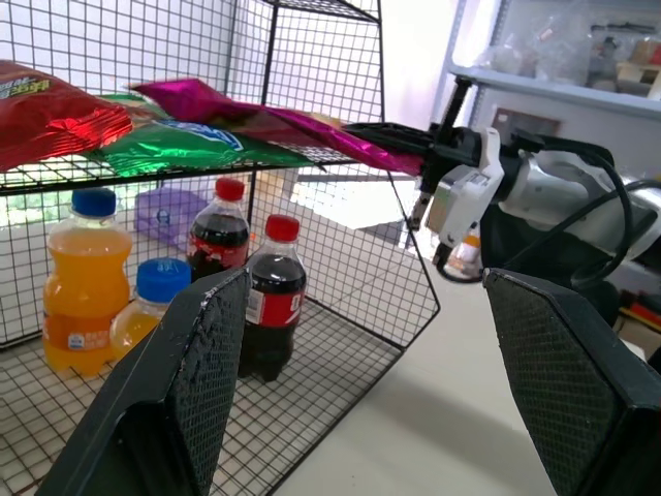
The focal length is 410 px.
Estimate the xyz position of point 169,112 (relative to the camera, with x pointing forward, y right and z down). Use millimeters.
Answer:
(286, -112, -97)

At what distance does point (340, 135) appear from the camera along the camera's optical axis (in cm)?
24.5

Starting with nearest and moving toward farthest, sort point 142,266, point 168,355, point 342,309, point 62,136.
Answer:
point 168,355 < point 62,136 < point 142,266 < point 342,309

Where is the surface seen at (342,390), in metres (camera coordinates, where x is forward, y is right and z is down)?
(0.391, 0.012, 0.135)

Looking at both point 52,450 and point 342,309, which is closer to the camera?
point 52,450

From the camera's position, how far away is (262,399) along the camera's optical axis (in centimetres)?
36.0

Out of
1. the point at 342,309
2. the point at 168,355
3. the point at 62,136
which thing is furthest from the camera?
the point at 342,309

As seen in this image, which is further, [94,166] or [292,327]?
[292,327]

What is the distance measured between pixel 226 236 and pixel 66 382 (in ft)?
0.595

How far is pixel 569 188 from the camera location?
0.292 metres

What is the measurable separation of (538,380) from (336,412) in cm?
31.1

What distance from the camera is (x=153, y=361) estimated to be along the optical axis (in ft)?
0.205

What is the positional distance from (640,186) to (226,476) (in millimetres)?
362

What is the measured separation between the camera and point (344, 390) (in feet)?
1.285

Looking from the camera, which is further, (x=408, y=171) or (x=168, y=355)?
(x=408, y=171)

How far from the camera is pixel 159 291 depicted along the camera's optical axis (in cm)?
24.0

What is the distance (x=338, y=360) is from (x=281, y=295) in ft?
0.417

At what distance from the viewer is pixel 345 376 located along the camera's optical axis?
0.409 metres

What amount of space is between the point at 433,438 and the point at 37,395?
0.323 metres

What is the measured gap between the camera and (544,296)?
0.077 m

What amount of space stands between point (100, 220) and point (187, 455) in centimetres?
28.9

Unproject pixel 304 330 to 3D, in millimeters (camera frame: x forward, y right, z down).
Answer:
(468, -29, 92)

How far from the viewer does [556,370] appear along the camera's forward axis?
0.072 m
